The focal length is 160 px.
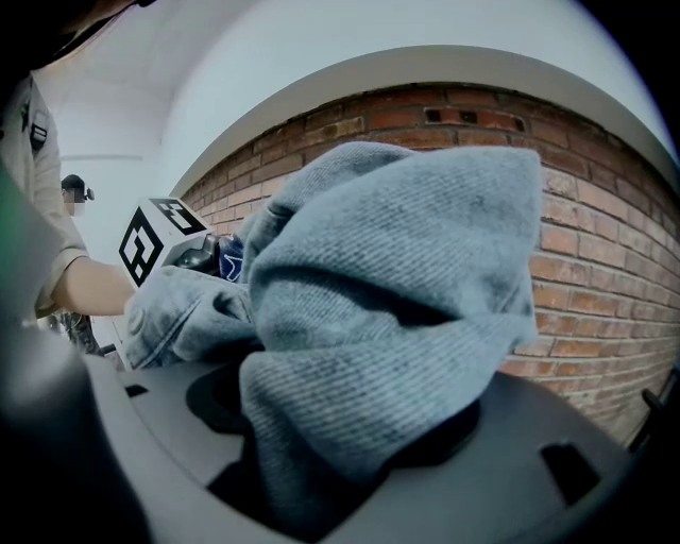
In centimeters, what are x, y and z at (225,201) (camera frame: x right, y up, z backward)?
(-46.5, 30.2, -58.0)

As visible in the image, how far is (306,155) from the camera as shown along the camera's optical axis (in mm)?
366

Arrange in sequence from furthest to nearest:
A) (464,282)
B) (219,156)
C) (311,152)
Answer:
1. (219,156)
2. (311,152)
3. (464,282)

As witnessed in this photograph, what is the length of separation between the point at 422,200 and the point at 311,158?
0.412 m

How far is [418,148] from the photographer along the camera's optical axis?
9.82 inches

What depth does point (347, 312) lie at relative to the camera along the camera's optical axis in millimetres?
63

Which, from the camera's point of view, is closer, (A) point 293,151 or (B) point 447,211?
(B) point 447,211

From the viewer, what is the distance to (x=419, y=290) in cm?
5.6

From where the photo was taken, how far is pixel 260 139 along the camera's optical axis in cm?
42.7

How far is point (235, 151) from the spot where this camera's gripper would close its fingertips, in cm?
75.4

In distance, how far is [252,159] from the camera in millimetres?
462

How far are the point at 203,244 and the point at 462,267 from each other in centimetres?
21.8

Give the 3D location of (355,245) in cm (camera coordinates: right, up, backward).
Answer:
(0.8, 0.9, -5.8)

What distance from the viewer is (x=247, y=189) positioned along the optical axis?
50.0 centimetres

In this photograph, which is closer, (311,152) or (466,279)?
(466,279)

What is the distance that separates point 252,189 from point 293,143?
0.217 meters

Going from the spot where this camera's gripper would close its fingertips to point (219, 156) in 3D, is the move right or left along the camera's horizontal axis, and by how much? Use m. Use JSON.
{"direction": "left", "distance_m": 0.428}

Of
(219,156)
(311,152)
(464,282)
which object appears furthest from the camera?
(219,156)

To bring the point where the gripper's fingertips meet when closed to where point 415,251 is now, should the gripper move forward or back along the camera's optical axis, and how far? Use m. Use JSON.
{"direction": "back", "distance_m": 0.050}

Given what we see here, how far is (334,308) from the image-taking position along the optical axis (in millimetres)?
63

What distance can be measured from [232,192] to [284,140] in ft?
1.040

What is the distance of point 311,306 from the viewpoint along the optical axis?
6.3cm

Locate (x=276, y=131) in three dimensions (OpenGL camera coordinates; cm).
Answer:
(-18.0, 44.1, -39.2)

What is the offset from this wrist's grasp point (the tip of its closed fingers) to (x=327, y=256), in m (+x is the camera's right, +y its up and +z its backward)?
(0.005, 0.059, 0.047)

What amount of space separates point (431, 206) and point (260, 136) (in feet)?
2.078

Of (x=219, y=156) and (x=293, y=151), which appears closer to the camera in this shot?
(x=293, y=151)

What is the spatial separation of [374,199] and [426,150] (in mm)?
321
